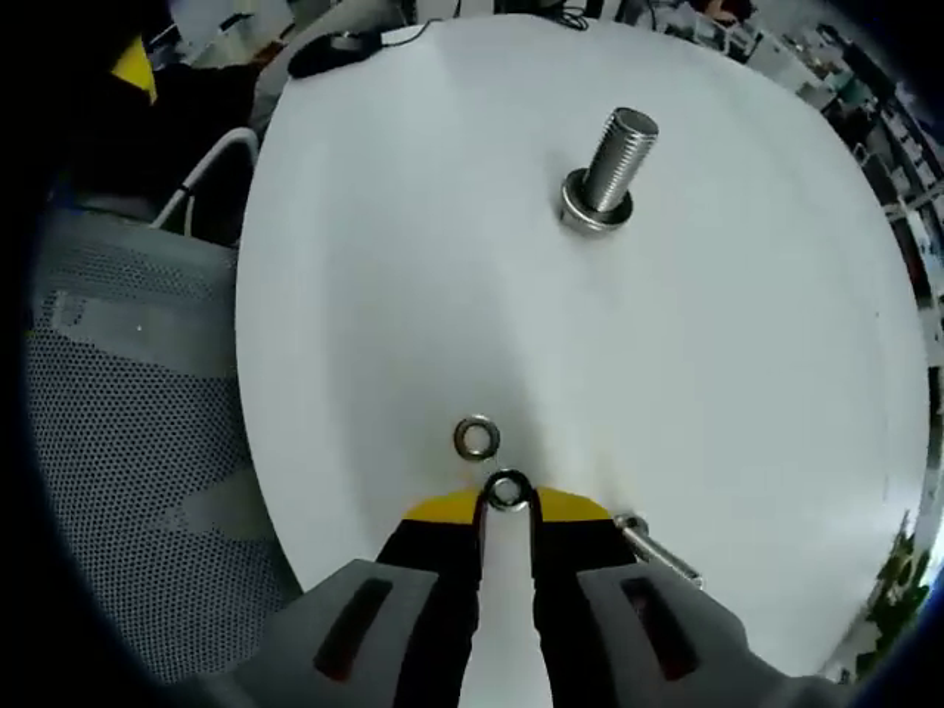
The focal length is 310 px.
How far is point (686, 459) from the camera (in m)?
0.126
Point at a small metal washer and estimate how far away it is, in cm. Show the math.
Location: (477, 421)
Endpoints: (453, 438), (499, 438)
Size in pixels = 499 - 453 = 46 px
True size ≈ 1.9 cm
Distance from the camera = focal length × true size / size in pixels = 310 × 1.9 / 46 = 12.8 cm
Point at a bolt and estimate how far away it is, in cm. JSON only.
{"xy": [595, 192], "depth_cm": 12.2}
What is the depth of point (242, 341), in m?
0.134
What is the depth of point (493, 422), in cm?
12.9
